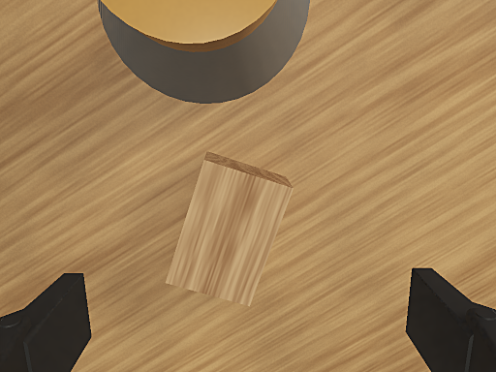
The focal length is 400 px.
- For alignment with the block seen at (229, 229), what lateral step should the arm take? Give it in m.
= left 0.008
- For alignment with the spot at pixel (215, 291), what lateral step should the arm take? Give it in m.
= left 0.015
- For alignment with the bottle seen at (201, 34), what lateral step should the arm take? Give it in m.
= left 0.007
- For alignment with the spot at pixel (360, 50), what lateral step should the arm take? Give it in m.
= right 0.054
